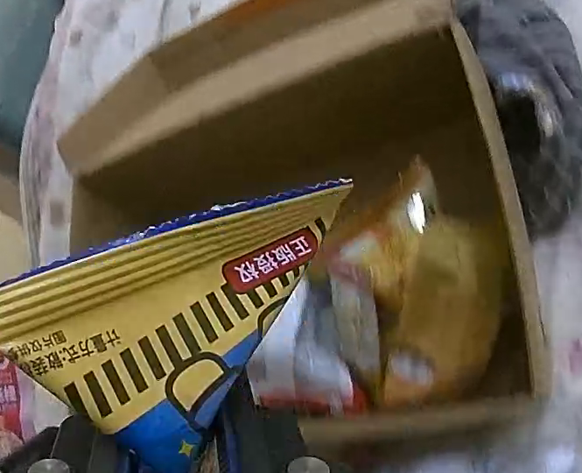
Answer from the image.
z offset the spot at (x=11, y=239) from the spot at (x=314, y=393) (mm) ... 1548
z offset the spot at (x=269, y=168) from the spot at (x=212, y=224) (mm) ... 282
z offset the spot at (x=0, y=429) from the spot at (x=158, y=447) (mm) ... 143
